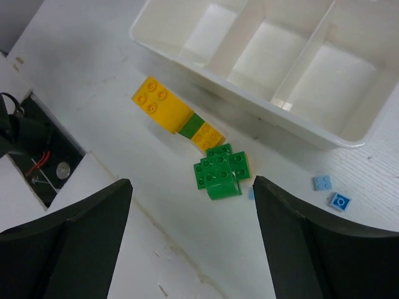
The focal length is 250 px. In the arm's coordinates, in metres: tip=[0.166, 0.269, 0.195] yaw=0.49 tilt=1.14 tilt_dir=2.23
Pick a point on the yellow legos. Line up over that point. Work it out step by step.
Yellow legos: pixel (157, 103)
Where the gripper would land: (238, 195)
Offset right in the image ≈ -0.059 m
Offset up in the image ≈ 0.086 m
Image right, in the arm's axes = (cos(yaw), sin(yaw)) = (cos(0.49), sin(0.49)) = (0.882, 0.471)
Image up, in the arm's axes = (-sin(yaw), cos(yaw)) = (-0.471, 0.882)
Move = offset right · image right + offset up · image up = -0.059 · (0.882, 0.471) + 0.086 · (-0.471, 0.882) = (-0.093, 0.048) m
Goal = tip + move = (0.166, 0.269) + (-0.093, 0.048) = (0.073, 0.317) m
Distance to move = √((-0.093)² + 0.048²) = 0.105 m
Already lined up (within 0.02 m)? 0.105 ≥ 0.02, so no
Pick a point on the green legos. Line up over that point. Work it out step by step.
Green legos: pixel (219, 171)
Where the gripper would land: (238, 195)
Offset right in the image ≈ -0.014 m
Offset up in the image ≈ 0.025 m
Image right, in the arm's axes = (cos(yaw), sin(yaw)) = (cos(0.49), sin(0.49)) = (0.882, 0.471)
Image up, in the arm's axes = (-sin(yaw), cos(yaw)) = (-0.471, 0.882)
Move = offset right · image right + offset up · image up = -0.014 · (0.882, 0.471) + 0.025 · (-0.471, 0.882) = (-0.024, 0.015) m
Goal = tip + move = (0.166, 0.269) + (-0.024, 0.015) = (0.142, 0.284) m
Distance to move = √((-0.024)² + 0.015²) = 0.028 m
Already lined up (within 0.02 m)? 0.028 ≥ 0.02, so no
